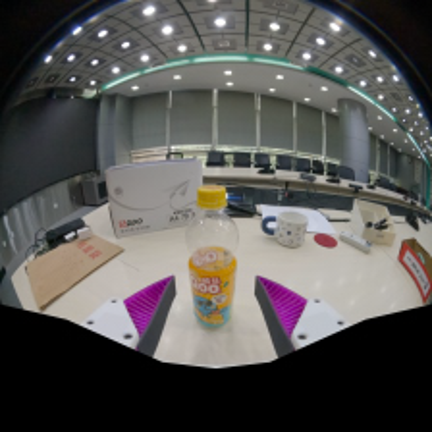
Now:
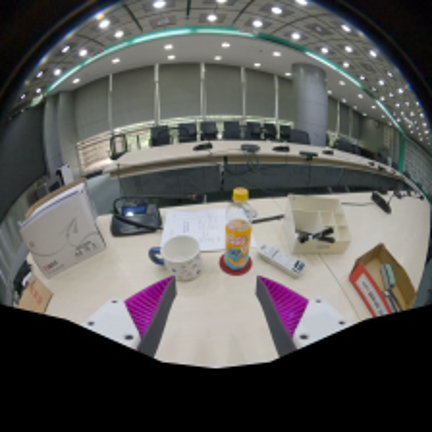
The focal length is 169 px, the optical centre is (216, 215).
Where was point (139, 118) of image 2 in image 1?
[197, 140]
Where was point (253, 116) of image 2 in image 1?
[303, 152]
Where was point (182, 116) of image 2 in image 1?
[238, 145]
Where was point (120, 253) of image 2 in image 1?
[221, 226]
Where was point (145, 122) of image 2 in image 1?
[202, 145]
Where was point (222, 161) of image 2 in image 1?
[284, 186]
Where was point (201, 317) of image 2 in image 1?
[312, 270]
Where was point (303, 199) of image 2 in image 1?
[364, 204]
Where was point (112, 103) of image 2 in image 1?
[171, 120]
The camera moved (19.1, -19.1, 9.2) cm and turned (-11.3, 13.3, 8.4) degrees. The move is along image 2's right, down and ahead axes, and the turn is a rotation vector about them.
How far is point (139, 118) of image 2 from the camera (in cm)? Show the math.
Match in image 1: (197, 140)
Lens distortion: too large to triangulate
Depth by eye ≈ 381.5 cm
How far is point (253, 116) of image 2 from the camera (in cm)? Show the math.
Match in image 1: (303, 152)
Lens distortion: too large to triangulate
Depth by eye ≈ 489.1 cm
